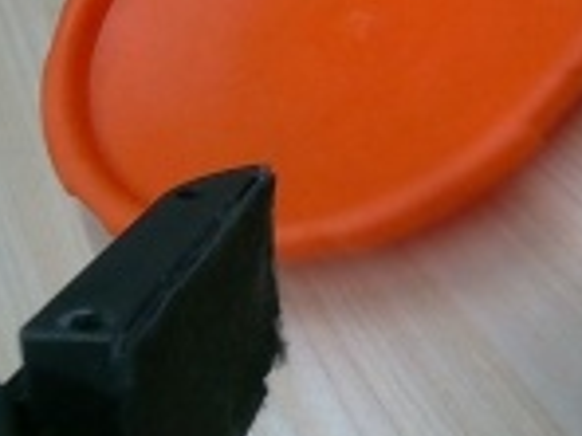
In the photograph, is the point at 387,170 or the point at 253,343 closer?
the point at 253,343

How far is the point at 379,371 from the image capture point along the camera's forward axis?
171 mm

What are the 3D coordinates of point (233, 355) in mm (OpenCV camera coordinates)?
(-5, 14, 89)

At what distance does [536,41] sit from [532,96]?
2.9 cm

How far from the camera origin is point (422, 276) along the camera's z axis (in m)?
0.175

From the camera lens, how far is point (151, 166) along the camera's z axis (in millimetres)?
215

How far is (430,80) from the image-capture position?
0.634 feet

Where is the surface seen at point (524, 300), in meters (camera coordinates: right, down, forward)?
(0.045, 0.016, 0.161)

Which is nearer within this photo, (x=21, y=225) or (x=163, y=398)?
(x=163, y=398)

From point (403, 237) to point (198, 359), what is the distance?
10.7 centimetres

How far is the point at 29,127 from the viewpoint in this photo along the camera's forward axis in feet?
0.877

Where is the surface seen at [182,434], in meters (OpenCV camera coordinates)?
(-0.009, 0.018, 0.079)

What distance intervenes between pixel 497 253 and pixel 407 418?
0.120 feet

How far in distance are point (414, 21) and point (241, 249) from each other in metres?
0.129

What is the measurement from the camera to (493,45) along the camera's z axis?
0.617ft

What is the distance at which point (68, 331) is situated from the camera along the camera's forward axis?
0.070 metres

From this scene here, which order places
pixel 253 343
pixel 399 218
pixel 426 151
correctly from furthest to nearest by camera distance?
pixel 426 151, pixel 399 218, pixel 253 343

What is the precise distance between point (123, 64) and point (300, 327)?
0.096m

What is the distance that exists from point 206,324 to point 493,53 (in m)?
0.126

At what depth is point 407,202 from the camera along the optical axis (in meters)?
0.162

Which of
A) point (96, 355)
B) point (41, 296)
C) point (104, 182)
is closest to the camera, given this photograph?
point (96, 355)

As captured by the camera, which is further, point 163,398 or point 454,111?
point 454,111

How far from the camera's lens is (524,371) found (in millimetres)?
155
